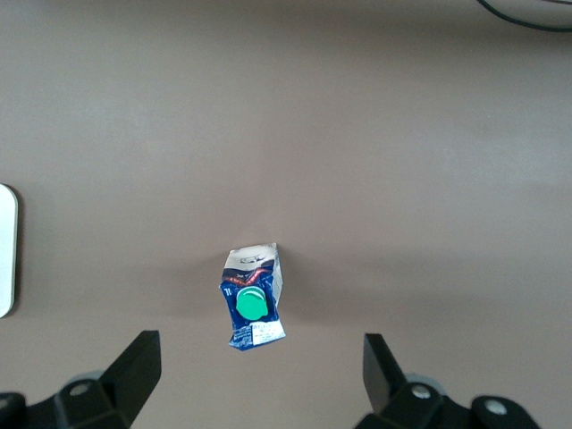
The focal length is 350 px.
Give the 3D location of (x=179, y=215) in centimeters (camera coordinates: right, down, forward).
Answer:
(-17.4, 0.0, 55.3)

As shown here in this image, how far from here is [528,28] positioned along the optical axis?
53.8cm

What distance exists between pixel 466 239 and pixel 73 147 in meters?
0.648

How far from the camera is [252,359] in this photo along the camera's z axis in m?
0.581

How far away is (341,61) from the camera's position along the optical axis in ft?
1.754

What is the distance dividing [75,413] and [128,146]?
1.676 ft

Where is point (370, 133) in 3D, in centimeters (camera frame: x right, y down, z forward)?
(13.0, -13.0, 54.7)

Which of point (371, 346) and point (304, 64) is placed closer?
point (371, 346)

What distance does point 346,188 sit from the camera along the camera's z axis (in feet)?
1.822

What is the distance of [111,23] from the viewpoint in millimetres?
520

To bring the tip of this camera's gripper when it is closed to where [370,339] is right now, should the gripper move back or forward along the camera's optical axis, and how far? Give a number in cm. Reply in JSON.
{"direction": "back", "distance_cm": 2.4}

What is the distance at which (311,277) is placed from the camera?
1.866 feet

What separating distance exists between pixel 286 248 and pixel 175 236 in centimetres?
18.0

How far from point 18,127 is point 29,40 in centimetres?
13.2

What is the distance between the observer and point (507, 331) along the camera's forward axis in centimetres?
58.7

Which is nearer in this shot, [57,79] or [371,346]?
[371,346]

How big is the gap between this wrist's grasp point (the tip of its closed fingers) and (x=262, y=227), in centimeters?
39.8

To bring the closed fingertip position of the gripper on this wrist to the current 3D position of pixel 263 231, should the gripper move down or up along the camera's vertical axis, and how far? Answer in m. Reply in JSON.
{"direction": "up", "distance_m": 0.035}

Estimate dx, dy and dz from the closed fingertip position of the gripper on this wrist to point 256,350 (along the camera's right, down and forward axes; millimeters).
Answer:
(-42, 167, 416)

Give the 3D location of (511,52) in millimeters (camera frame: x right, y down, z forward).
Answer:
(353, -258, 540)

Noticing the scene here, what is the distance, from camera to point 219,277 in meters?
0.565

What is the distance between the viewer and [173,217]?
55.3 cm

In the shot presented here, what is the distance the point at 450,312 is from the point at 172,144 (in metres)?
0.534

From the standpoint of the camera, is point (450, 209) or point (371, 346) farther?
point (450, 209)

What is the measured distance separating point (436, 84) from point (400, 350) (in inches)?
17.38
